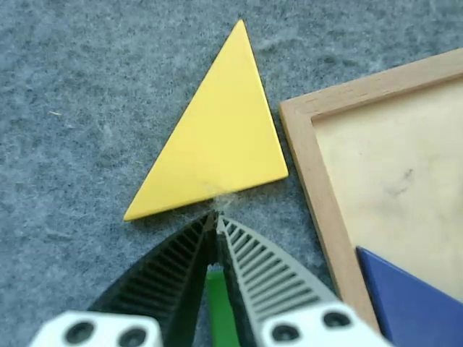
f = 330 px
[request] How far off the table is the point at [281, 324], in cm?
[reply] 6.4
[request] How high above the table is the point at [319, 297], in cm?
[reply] 5.5
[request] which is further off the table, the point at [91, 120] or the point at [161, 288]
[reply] point at [161, 288]
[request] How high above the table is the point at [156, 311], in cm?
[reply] 5.5
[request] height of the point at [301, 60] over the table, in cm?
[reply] 0.0
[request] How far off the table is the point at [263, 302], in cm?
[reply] 5.5
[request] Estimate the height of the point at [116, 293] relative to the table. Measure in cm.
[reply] 5.1
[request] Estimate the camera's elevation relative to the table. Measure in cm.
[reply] 13.6
